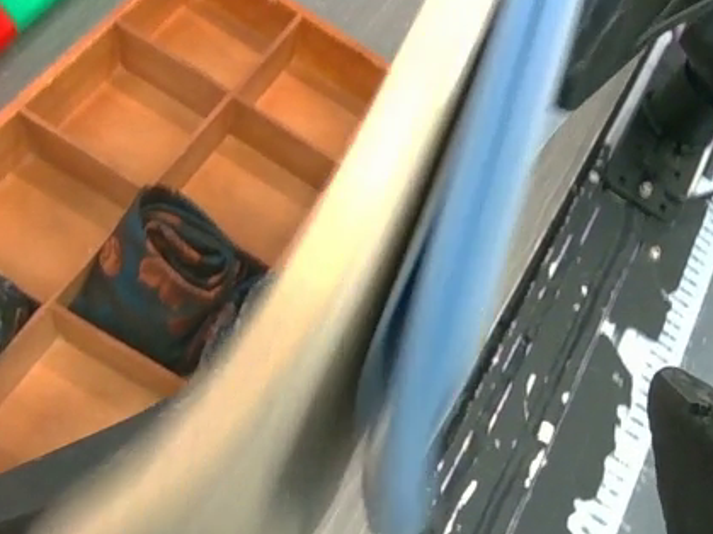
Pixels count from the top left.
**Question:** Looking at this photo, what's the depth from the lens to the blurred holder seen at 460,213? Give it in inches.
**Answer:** 3.3 inches

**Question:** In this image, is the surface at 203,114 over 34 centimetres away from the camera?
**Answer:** yes

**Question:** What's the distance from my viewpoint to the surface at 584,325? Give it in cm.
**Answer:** 51.4 centimetres

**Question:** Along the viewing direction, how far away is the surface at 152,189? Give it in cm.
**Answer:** 41.2 centimetres

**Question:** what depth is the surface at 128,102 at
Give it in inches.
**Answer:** 19.9 inches

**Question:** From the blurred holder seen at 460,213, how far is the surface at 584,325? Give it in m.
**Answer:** 0.459 metres

